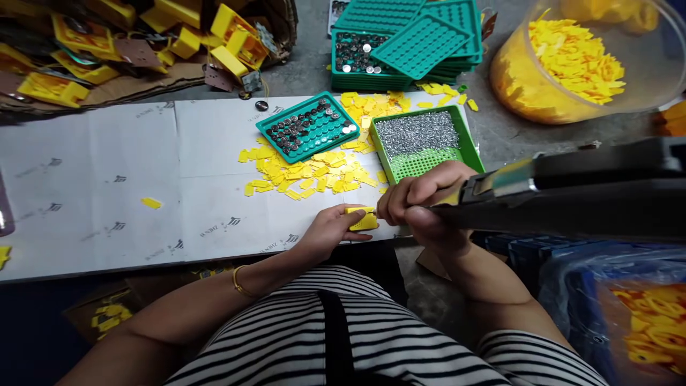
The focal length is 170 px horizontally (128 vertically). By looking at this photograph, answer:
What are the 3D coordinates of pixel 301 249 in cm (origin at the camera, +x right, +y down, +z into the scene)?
(-5.4, 8.9, 20.5)

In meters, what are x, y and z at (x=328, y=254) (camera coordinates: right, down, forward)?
(-0.024, 0.102, 0.217)

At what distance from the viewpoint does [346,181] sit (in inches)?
11.20

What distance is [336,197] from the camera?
0.287 m

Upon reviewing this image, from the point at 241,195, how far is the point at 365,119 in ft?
0.874

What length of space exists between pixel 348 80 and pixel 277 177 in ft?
0.795

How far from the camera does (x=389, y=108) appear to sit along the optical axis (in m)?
0.301

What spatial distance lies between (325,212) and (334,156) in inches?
4.88

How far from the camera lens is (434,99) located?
313mm

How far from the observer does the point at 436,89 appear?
0.314 m

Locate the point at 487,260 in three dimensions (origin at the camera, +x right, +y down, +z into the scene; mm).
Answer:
(165, 105, 203)

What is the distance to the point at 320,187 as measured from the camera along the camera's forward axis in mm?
286

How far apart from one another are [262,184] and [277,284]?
0.187 meters

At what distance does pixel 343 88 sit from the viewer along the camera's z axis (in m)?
0.303

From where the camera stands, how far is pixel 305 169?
11.10 inches

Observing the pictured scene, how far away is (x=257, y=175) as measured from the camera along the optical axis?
11.17 inches
